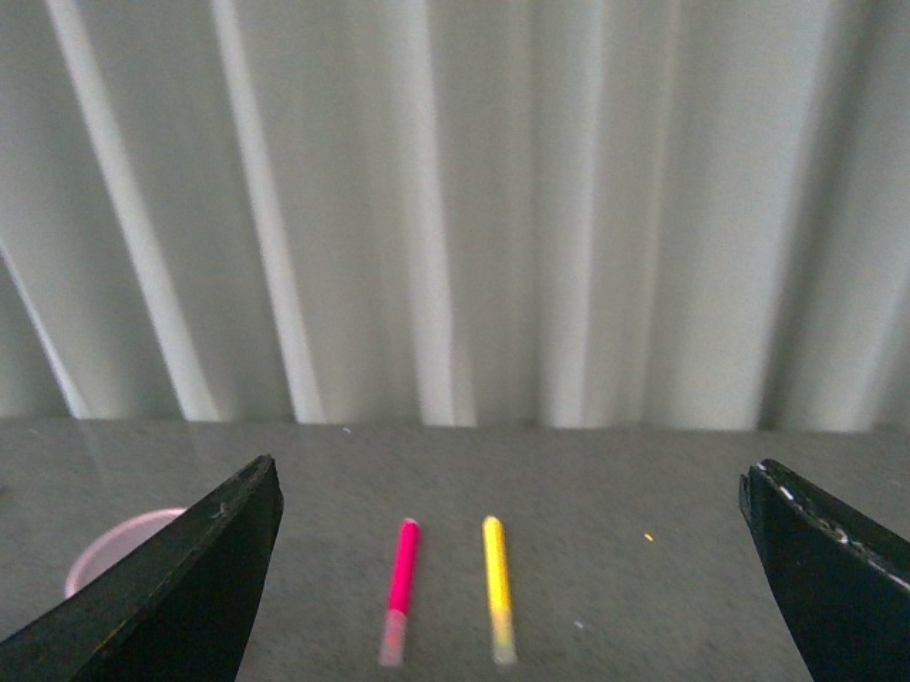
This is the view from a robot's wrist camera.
- sideways and vertical correction to aim the gripper at the pink pen?
- left by 5.2 centimetres, down by 32.2 centimetres
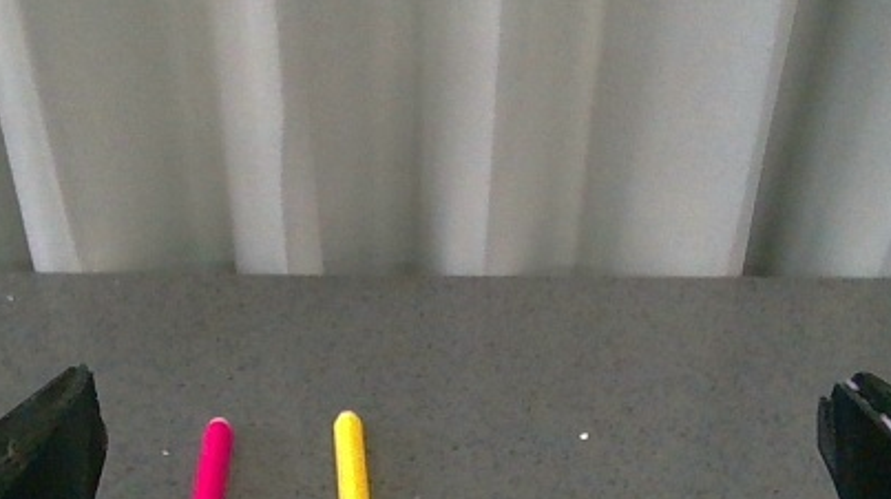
- sideways and vertical correction to aim the gripper at the yellow marker?
- left by 2.0 centimetres, down by 29.3 centimetres
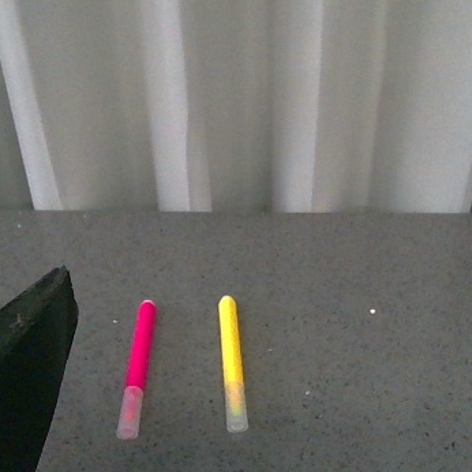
- sideways and vertical correction to aim the gripper at the pink pen?
- left by 9.6 centimetres, down by 29.5 centimetres
